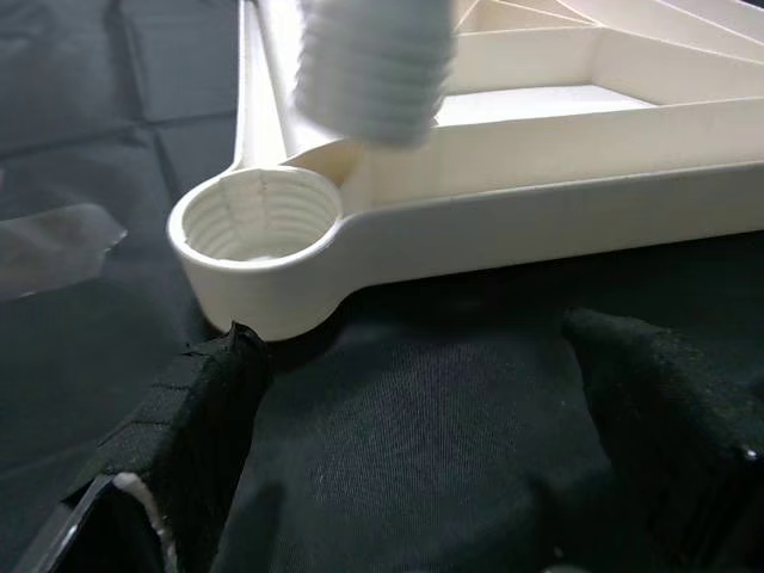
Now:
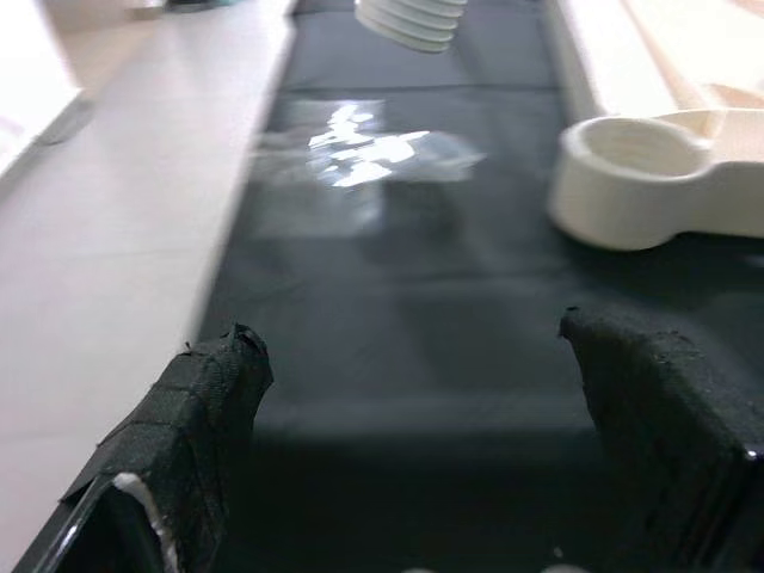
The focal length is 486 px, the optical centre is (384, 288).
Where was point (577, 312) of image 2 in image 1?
on the gripper
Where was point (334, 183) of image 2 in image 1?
out of view
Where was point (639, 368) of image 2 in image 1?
on the gripper
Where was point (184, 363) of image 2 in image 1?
on the gripper
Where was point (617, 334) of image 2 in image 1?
on the gripper
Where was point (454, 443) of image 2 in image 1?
out of view
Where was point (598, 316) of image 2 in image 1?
on the gripper
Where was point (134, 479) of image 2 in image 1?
on the gripper
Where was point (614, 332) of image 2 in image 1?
on the gripper
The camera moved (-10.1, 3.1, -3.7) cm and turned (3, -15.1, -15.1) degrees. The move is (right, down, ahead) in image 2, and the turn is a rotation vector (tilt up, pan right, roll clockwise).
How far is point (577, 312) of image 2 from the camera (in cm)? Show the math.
Match in image 1: it moves with the camera, so can't triangulate
Estimated depth ~ 10.0 cm
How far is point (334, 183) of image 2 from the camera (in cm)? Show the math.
Match in image 1: out of view, so can't triangulate
Estimated depth ~ 25.5 cm
